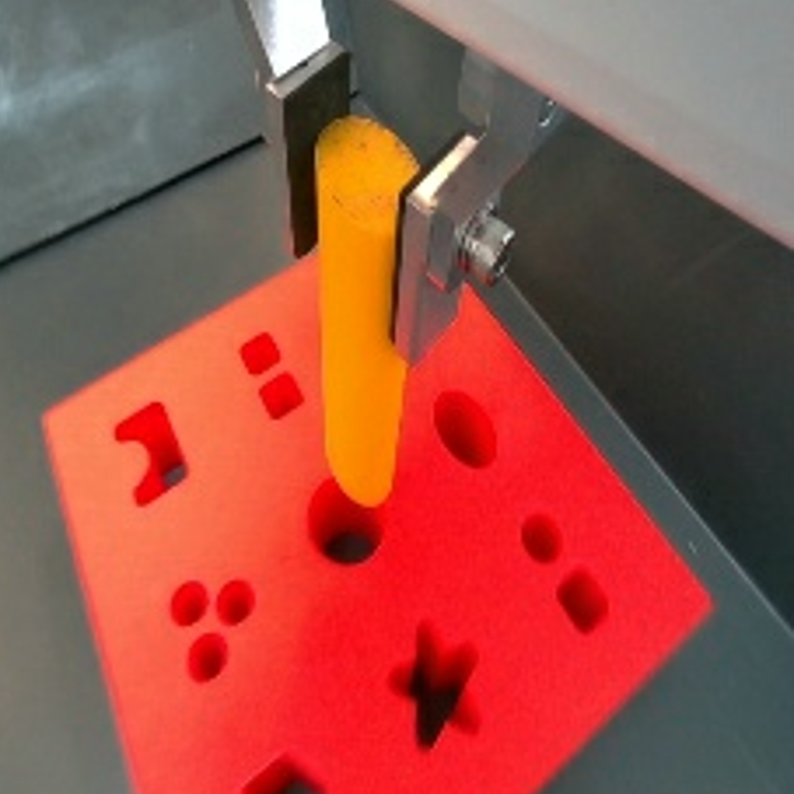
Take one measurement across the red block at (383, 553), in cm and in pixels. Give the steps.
Actual span ≈ 22.7 cm
Opposite edges: (118, 709), (583, 437)
Span in pixels = √((583 - 118)² + (709 - 437)²) = 539 px
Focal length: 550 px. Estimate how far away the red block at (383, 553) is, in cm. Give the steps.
Distance = focal length · actual span / span in pixels = 550 · 22.7 / 539 = 23.2 cm
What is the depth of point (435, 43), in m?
0.396
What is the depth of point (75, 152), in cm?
40.9
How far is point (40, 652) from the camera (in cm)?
27.8
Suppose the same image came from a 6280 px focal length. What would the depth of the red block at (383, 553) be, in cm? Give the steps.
Distance = focal length · actual span / span in pixels = 6280 · 22.7 / 539 = 264.5 cm
